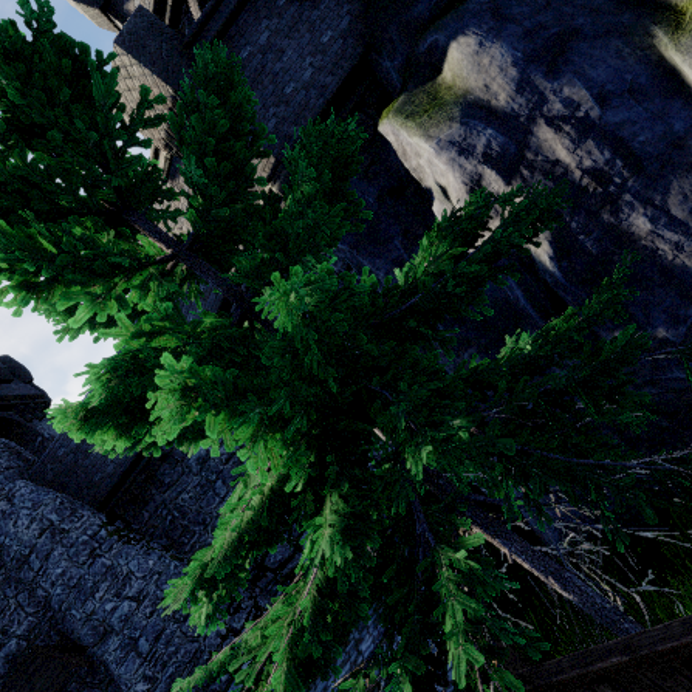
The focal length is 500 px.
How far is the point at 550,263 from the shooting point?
6593mm

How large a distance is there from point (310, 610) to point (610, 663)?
2.27 metres

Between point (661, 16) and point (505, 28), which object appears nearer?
point (661, 16)

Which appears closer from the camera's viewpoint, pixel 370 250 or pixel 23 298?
pixel 23 298

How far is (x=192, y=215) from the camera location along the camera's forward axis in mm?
4809

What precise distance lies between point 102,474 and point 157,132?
43.1 ft

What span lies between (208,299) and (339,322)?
10378mm

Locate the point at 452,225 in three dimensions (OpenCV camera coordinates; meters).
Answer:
(1.12, -1.25, 5.08)

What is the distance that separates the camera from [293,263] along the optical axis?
4.18 metres

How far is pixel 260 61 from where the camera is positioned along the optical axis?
898 cm

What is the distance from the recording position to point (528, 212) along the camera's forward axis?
3.92m

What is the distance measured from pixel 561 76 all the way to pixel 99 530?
1740 centimetres

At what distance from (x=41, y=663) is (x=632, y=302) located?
18579 mm

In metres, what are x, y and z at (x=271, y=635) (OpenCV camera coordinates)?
(-0.64, 2.54, 4.36)

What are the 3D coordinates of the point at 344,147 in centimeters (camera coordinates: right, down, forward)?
(0, -165, 416)

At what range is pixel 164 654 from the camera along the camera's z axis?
1515 centimetres

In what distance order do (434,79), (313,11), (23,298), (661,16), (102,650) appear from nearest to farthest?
(23,298) < (661,16) < (434,79) < (313,11) < (102,650)

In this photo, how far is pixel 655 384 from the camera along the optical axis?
269 inches

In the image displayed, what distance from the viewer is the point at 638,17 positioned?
6.28 meters

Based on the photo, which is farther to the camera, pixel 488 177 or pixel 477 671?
pixel 488 177

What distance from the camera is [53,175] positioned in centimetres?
449

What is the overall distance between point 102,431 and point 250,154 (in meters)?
2.74

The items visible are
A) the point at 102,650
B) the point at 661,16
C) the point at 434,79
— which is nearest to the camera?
the point at 661,16
